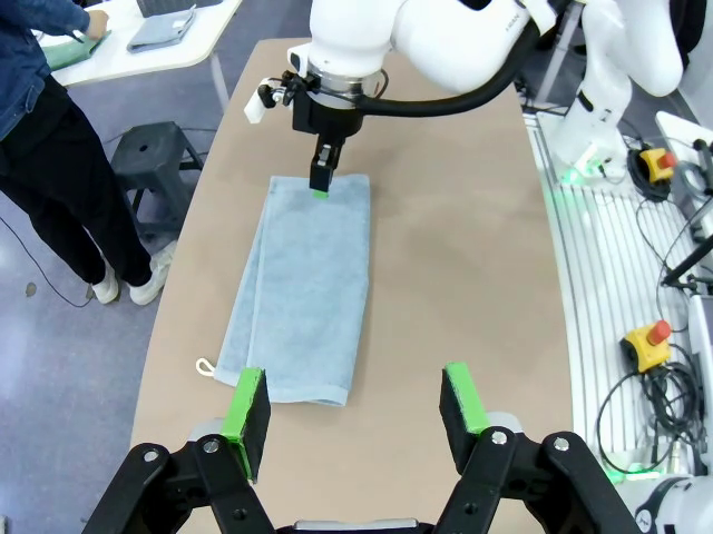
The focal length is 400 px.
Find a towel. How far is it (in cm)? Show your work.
Pixel: (300, 292)
Edge pixels: (243, 274), (367, 297)
Size in the image = sqrt((367 - 243)**2 + (297 - 274)**2) = 126 px
True size ~ 18.2 cm
Distance = focal length * true size / size in the image = 400 * 18.2 / 126 = 57.8 cm
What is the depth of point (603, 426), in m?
0.597
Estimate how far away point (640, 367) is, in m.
0.604
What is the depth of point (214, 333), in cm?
53.6
